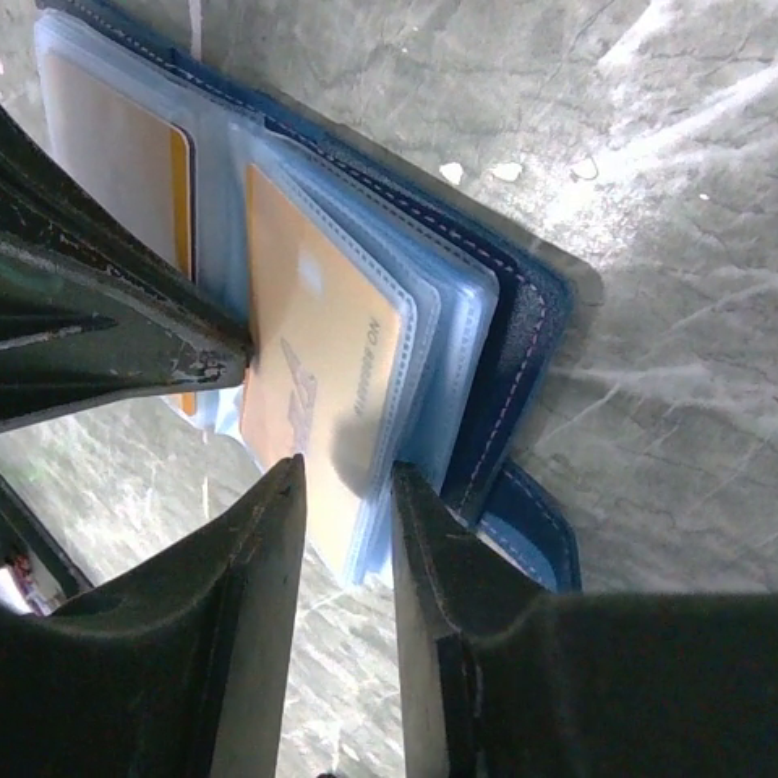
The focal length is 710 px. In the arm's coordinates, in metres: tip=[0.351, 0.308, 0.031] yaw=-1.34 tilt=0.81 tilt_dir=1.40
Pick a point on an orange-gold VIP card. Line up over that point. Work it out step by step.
Orange-gold VIP card: pixel (323, 316)
Where the gripper would land: (351, 469)
Offset right in the image ≈ -0.009 m
Offset up in the image ≈ 0.032 m
Image right, in the arm's axes = (cos(yaw), sin(yaw)) = (cos(-1.34), sin(-1.34)) = (0.229, -0.973)
Image up, in the arm's axes = (-sin(yaw), cos(yaw)) = (0.973, 0.229)
Move = offset right × image right + offset up × image up = -0.009 × (0.229, -0.973) + 0.032 × (0.973, 0.229) = (0.029, 0.016) m
New position = tip + move = (0.351, 0.308) + (0.029, 0.016) = (0.380, 0.324) m
Length of the move = √(0.029² + 0.016²) = 0.033 m
Lined up before the move (within 0.02 m)? 0.033 ≥ 0.02, so no
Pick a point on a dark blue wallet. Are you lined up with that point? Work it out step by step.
Dark blue wallet: pixel (495, 498)
Where the gripper would land: (351, 469)
Offset right in the image ≈ 0.028 m
Offset up in the image ≈ 0.001 m
Image right, in the arm's axes = (cos(yaw), sin(yaw)) = (cos(-1.34), sin(-1.34)) = (0.229, -0.973)
Image up, in the arm's axes = (-sin(yaw), cos(yaw)) = (0.973, 0.229)
Move = offset right × image right + offset up × image up = 0.028 × (0.229, -0.973) + 0.001 × (0.973, 0.229) = (0.007, -0.027) m
New position = tip + move = (0.351, 0.308) + (0.007, -0.027) = (0.358, 0.281) m
Length of the move = √(0.007² + (-0.027)²) = 0.028 m
Lined up (within 0.02 m)? 0.028 ≥ 0.02, so no
